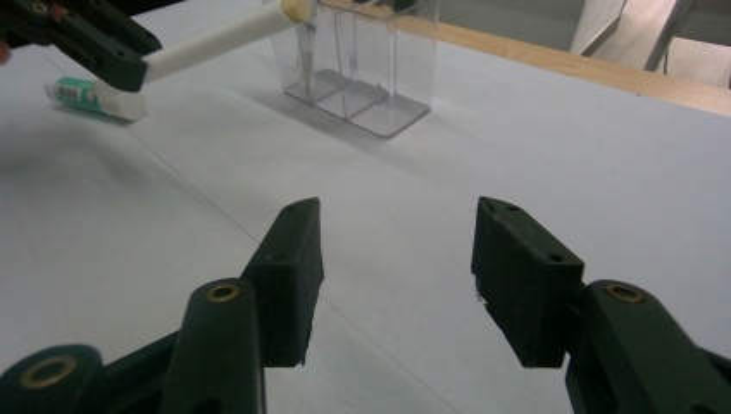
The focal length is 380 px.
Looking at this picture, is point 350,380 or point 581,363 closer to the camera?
point 581,363

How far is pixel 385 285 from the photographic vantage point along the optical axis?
0.188m

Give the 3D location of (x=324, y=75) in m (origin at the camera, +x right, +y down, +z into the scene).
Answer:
(-0.030, -0.098, 0.281)

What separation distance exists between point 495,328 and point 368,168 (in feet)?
0.431

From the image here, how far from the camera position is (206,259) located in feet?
0.678

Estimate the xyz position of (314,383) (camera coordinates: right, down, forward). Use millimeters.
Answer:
(-21, 74, 156)

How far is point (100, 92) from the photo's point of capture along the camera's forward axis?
0.309 metres

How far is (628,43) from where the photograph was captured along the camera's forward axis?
6.034ft

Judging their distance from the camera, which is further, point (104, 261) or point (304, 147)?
point (304, 147)

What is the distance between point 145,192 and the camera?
0.250 m

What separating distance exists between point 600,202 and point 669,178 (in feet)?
0.179

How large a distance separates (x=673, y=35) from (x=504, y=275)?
165.9cm

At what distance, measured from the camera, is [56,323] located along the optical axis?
18.2 centimetres

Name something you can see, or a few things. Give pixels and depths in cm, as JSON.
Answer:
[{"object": "stick", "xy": [219, 38], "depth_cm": 18.0}, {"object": "green label", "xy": [93, 97], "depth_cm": 31.1}, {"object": "container", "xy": [361, 59], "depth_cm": 24.6}]

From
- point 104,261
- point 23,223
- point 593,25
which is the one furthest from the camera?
point 593,25

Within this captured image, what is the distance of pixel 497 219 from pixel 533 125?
0.228 m

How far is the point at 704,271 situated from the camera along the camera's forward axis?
185 millimetres

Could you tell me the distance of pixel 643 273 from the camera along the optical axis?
0.186m
